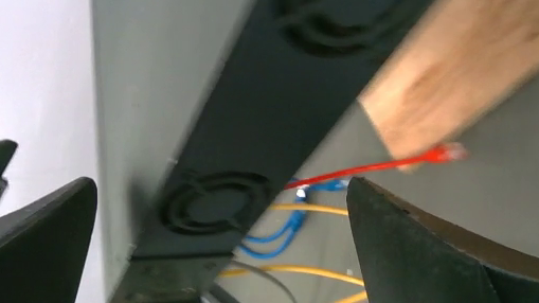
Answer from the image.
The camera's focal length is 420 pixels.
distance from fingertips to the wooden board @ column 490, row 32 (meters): 0.301
